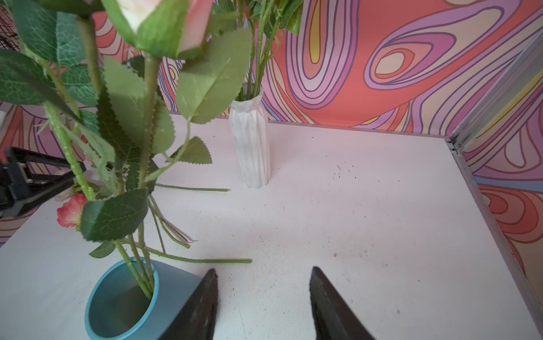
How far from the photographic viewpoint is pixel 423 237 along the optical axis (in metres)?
0.410

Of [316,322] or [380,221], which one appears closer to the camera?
[316,322]

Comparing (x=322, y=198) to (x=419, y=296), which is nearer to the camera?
(x=419, y=296)

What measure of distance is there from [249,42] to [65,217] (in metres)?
0.592

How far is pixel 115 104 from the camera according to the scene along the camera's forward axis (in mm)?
98

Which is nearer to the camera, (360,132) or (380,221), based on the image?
(380,221)

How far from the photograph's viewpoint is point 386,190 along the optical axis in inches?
19.01

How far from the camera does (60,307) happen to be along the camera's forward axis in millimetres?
383

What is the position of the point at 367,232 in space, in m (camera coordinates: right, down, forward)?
(0.237, 0.130, 0.425)

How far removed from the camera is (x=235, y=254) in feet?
1.376

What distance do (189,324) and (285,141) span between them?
1.893 feet

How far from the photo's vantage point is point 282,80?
605mm

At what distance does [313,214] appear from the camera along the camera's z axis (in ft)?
1.506

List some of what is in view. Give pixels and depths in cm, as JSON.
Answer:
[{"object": "blue vase", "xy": [176, 282], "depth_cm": 23.0}]

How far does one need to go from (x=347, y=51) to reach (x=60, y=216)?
0.808 m

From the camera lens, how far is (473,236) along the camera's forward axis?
15.88 inches

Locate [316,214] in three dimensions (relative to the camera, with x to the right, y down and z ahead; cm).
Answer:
(13.0, 10.1, 45.9)

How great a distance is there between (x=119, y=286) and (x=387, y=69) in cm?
69.6
